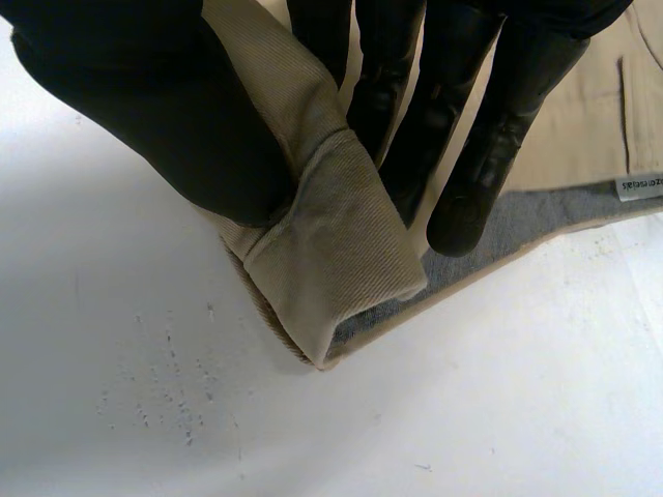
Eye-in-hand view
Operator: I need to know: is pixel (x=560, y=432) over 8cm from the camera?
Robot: yep
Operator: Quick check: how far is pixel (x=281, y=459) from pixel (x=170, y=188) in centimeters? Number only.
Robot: 9.2
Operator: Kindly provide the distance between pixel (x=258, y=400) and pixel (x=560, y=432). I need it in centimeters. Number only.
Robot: 13.8
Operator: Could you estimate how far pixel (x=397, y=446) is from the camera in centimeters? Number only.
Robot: 14.3
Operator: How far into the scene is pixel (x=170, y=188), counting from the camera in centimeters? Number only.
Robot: 13.1
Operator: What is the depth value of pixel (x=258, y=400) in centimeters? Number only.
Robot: 12.8
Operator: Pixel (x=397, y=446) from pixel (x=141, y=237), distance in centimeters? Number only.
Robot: 11.1
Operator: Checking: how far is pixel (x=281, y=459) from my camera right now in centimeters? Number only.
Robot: 12.6
